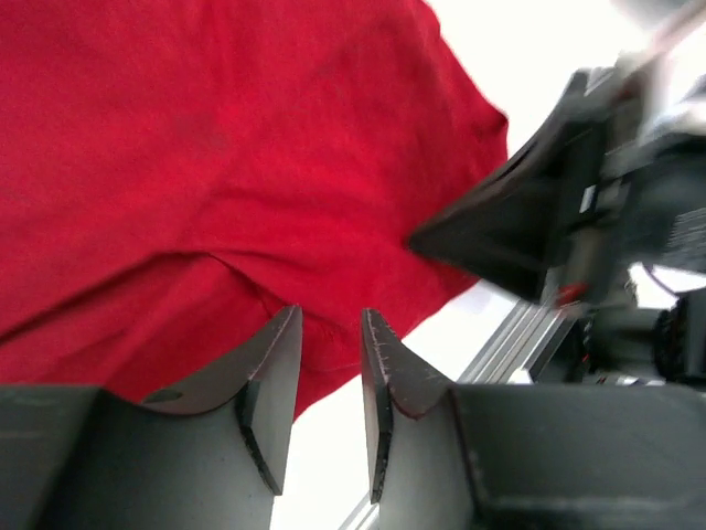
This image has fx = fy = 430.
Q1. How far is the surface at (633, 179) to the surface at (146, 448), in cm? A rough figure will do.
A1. 18 centimetres.

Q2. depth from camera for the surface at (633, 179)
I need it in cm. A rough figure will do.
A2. 16 centimetres.

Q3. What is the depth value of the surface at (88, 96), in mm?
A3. 167 millimetres.

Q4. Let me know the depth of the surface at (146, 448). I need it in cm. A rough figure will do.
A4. 5 centimetres.

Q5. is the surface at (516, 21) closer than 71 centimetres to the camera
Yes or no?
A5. Yes.

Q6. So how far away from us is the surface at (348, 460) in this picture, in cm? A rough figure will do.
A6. 24 centimetres.

